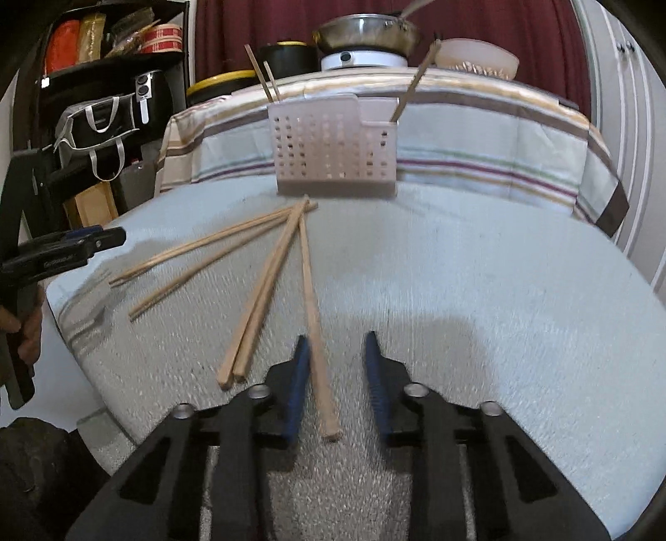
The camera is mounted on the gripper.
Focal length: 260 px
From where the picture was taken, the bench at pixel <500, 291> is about 16.0 cm away.
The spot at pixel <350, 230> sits 24.9 cm from the camera.
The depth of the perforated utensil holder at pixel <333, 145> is 31.0 cm.
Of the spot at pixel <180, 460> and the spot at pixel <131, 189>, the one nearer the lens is the spot at pixel <180, 460>.
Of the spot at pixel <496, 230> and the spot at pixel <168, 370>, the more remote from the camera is the spot at pixel <496, 230>.
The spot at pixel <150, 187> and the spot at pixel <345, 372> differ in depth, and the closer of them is the spot at pixel <345, 372>.
